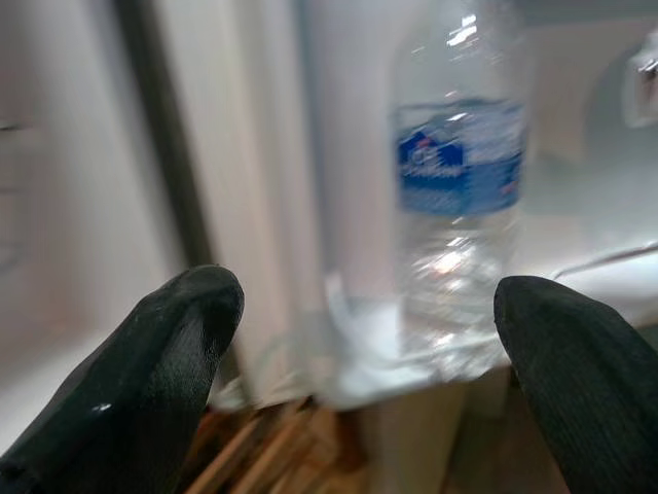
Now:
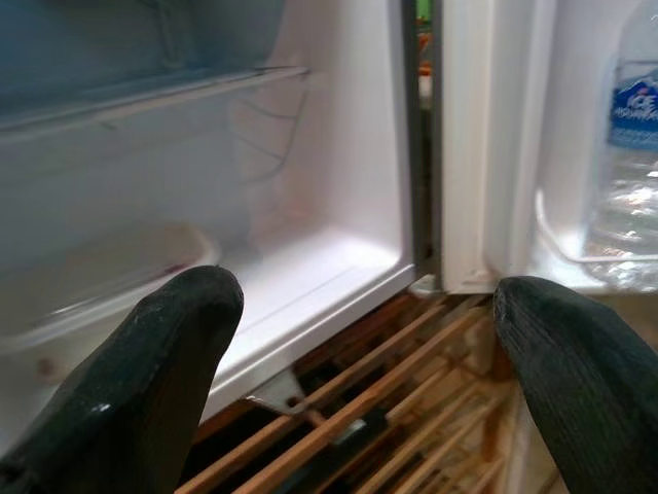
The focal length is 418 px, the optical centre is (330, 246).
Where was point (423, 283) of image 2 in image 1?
[228, 393]
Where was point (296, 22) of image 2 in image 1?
out of view
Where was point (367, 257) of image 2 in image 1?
hidden
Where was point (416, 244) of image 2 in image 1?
hidden
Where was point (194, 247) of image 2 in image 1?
out of view
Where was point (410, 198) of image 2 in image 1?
hidden
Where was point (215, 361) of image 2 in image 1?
on the gripper
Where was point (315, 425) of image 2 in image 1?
out of view
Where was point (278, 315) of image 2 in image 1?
out of view
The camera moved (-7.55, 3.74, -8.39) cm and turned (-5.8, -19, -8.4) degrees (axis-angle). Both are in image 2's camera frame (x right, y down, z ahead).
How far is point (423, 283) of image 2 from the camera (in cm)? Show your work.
In image 1: (228, 393)
Lens distortion: small
With the camera's turn undone = (228, 393) rotated by (5.8, 19, 8.4) degrees = (353, 338)
Shift in x = 353 - 423 = -70 px
Pixels from centre = 353 - 330 = 23 px
Depth = (focal length * move right - pixels from centre * move ahead) / shift = (418 * (-7.55) - 23 * (-8.39)) / (-70) = (-3155.9 - (-192.97)) / (-70) = -2962.93 / (-70) = 42.3 cm
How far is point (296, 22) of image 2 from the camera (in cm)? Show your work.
In image 1: out of view, so can't triangulate
Depth ≈ 39.2 cm
